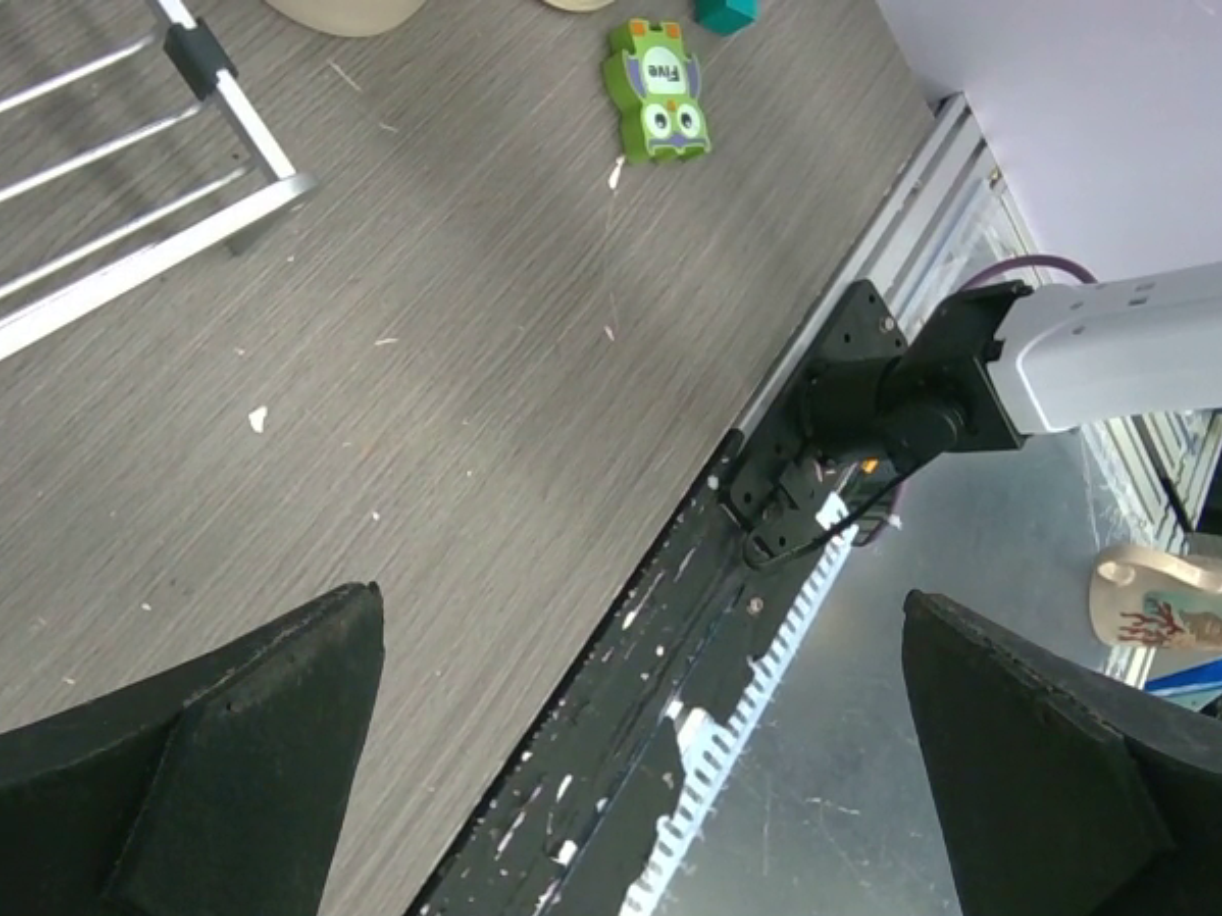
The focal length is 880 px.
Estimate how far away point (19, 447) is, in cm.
30.5
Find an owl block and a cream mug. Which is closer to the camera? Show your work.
Owl block: pixel (651, 72), depth ~ 46.5 cm
Cream mug: pixel (1167, 602), depth ~ 76.8 cm
Compare the depths: 46.5 < 76.8
Closer: owl block
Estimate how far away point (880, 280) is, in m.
0.617
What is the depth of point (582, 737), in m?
0.456
